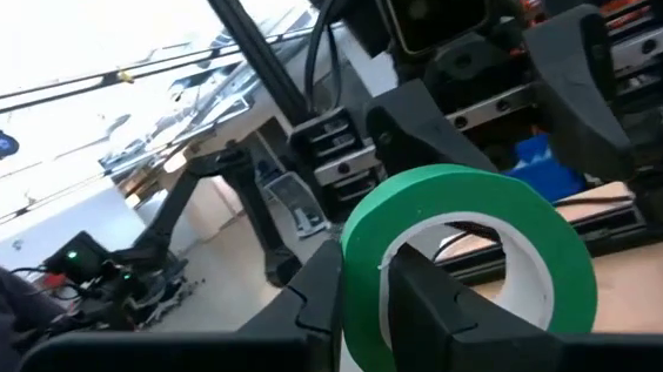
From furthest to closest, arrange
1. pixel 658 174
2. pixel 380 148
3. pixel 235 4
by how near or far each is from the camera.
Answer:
1. pixel 235 4
2. pixel 658 174
3. pixel 380 148

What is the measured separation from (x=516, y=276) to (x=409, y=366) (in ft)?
0.17

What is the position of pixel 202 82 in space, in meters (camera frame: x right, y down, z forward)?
(-1.740, -1.394, 5.061)

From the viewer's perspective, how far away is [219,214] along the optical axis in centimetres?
535.3

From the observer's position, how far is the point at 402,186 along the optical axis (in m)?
0.10

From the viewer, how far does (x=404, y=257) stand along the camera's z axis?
90 millimetres

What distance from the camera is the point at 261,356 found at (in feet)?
0.11

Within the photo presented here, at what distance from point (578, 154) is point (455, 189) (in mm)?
62

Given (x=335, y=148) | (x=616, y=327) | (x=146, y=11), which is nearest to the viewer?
(x=335, y=148)

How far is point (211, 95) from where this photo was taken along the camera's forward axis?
16.852ft

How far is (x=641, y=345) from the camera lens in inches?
1.36

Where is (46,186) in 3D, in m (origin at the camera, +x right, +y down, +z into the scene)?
(-3.303, 0.000, 4.264)

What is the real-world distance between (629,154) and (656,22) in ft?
0.35

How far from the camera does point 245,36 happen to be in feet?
1.82

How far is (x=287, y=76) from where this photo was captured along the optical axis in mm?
580

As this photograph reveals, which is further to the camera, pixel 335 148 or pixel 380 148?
pixel 335 148

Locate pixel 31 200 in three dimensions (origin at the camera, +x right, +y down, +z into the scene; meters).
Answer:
(-3.395, 0.159, 4.151)

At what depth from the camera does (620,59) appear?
0.543 ft

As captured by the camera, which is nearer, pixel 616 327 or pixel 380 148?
pixel 380 148

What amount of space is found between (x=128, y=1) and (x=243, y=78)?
1926 millimetres

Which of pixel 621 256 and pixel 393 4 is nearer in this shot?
pixel 393 4

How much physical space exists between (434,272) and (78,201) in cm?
535.5

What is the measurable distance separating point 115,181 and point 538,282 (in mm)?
5475
